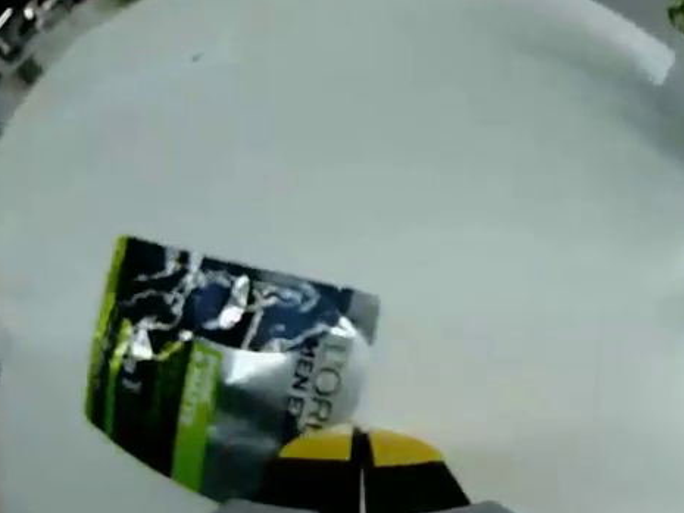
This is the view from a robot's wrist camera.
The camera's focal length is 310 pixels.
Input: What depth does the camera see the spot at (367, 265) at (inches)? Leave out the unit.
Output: 5.9
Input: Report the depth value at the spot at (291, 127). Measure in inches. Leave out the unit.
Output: 7.4
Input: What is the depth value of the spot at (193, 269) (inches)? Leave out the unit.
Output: 6.1
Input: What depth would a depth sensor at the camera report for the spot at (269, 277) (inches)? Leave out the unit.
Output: 5.8
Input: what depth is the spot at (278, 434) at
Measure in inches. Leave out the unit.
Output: 4.7
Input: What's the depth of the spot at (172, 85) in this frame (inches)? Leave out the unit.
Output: 9.0
